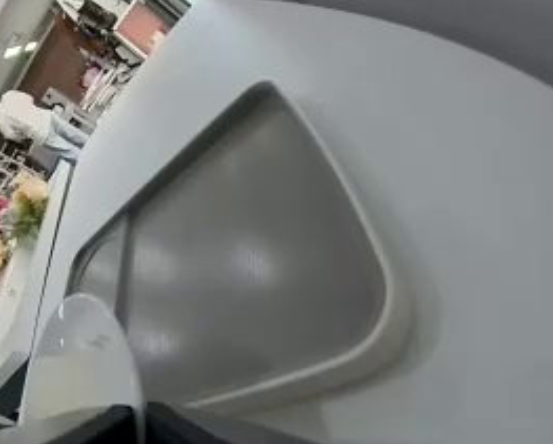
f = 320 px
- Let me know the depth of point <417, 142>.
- 18.8 cm
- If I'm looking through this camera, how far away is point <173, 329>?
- 20.5 cm
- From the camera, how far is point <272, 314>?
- 17.1 cm
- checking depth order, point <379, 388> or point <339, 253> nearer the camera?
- point <379, 388>
